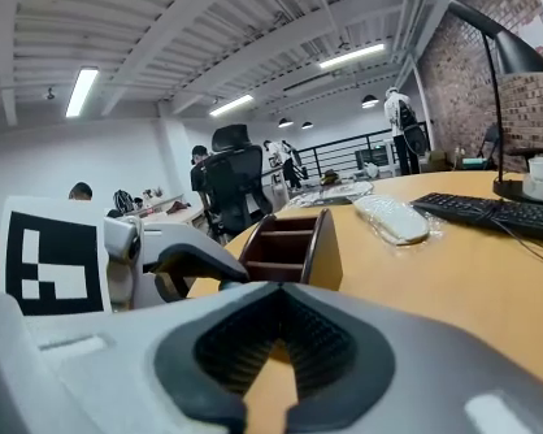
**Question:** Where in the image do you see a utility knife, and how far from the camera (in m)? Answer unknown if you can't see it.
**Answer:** unknown

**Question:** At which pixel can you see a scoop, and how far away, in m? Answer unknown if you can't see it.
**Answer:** unknown

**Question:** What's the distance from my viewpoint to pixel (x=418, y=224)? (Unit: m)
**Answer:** approximately 0.34 metres

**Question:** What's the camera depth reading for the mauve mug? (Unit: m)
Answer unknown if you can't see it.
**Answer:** unknown

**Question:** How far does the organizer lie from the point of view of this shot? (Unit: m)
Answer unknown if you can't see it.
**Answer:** approximately 0.27 metres

